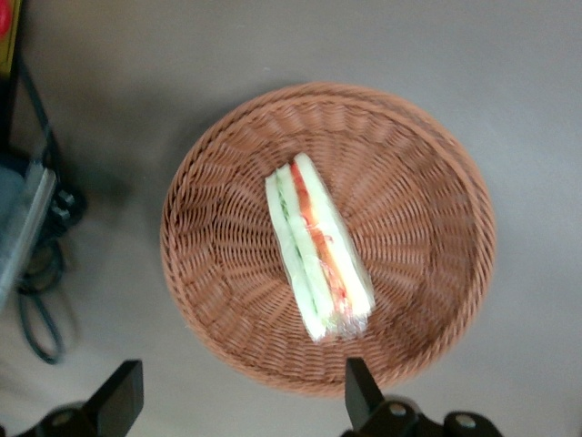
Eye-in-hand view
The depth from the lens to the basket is 372mm.
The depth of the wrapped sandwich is 266mm.
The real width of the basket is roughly 290mm.
